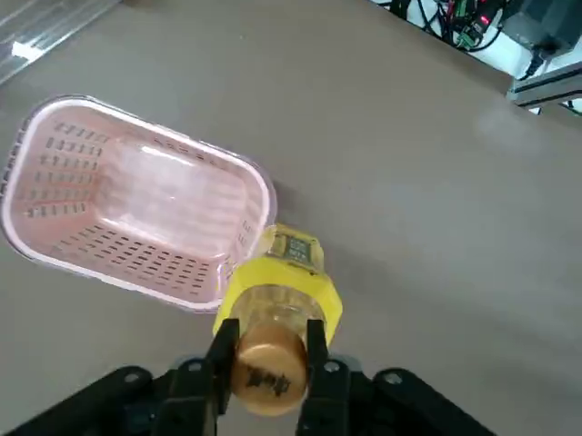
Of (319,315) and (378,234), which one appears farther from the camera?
(378,234)

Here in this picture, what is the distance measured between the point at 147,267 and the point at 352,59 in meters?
0.463

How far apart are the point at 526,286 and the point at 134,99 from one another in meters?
0.795

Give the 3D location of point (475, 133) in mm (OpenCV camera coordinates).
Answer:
(331, -163, 635)

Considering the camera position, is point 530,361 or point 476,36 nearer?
point 476,36

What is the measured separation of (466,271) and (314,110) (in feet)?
1.365

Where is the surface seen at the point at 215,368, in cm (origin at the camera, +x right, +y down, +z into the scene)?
(-2.5, 4.7, 11.4)

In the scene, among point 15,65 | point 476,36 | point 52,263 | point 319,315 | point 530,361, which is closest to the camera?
point 319,315

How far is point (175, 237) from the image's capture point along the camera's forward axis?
584mm

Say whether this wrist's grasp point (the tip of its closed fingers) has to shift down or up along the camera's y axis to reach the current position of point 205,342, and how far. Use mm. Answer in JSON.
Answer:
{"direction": "down", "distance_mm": 161}

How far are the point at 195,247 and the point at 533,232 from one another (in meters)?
0.636

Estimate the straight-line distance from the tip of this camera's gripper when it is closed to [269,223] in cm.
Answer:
28.1

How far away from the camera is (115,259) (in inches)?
18.70

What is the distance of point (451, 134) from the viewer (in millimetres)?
629

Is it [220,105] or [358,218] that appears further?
[358,218]

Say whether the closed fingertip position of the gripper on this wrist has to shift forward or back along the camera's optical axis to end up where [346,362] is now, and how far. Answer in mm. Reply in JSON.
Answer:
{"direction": "back", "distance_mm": 47}

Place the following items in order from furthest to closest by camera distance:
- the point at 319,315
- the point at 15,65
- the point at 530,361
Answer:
1. the point at 530,361
2. the point at 15,65
3. the point at 319,315

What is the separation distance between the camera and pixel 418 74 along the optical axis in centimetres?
60.7

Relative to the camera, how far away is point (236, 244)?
1.803 feet

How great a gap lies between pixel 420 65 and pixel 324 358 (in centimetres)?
62.2

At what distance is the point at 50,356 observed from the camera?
588mm

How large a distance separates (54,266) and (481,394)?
31.04 inches

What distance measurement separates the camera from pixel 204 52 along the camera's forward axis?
0.558 meters

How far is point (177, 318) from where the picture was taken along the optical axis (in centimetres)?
60.8

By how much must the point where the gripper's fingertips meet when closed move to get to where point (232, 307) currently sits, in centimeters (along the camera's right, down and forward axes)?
(-2.0, -1.0, 1.2)

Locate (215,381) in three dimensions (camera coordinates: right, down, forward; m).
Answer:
(-0.024, 0.051, 0.112)

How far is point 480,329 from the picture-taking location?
691 mm
